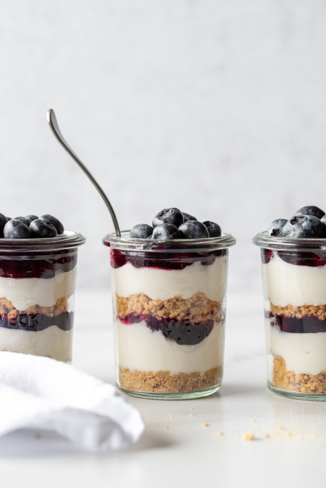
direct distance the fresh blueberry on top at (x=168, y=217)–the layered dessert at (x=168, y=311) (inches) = 2
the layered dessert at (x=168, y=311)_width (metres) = 0.06
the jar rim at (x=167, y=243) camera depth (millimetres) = 458
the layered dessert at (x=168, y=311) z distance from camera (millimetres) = 464
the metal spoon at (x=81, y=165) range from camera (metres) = 0.49
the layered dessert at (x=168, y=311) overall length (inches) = 4
